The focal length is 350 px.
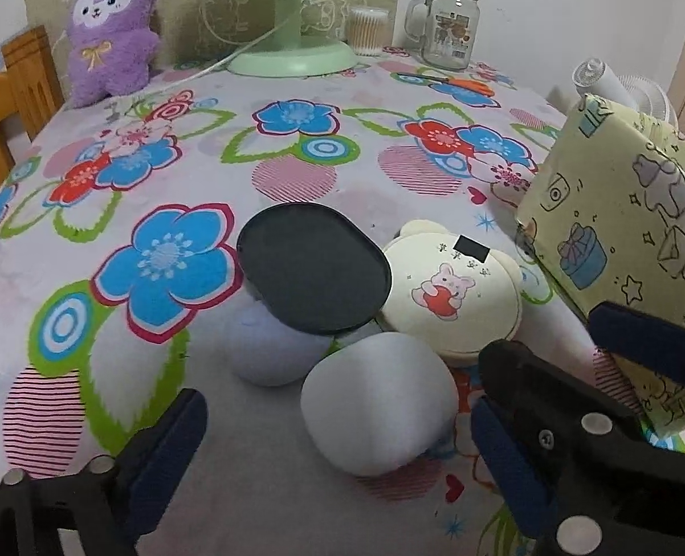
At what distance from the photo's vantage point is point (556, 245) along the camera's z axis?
0.538 feet

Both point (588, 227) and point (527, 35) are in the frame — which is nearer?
point (588, 227)

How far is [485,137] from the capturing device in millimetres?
285

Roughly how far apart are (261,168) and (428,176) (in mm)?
112

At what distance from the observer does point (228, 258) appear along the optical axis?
0.168 m

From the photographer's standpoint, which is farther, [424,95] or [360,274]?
[424,95]

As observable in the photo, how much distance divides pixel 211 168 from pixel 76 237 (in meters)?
0.103

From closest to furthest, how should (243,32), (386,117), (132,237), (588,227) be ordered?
1. (588,227)
2. (132,237)
3. (386,117)
4. (243,32)

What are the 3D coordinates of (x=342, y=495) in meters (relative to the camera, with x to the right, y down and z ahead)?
(0.000, 0.074, 0.103)

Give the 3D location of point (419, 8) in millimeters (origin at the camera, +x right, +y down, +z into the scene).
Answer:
(123, -430, 426)

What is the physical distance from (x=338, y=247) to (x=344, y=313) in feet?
0.111

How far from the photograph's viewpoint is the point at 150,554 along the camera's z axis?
0.261 ft

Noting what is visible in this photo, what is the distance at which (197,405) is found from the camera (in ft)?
0.318

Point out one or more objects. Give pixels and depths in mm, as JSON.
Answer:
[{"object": "white rounded case", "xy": [380, 402], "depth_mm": 109}, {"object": "cream bear-shaped case", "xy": [454, 291], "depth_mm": 152}, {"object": "black oval case", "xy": [314, 274], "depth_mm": 145}, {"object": "lilac case", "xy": [272, 354], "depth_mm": 128}]

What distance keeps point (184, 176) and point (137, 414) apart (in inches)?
6.34

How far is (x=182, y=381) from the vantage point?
125 mm

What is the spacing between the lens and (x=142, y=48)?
1.042 feet

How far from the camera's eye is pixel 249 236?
155 mm
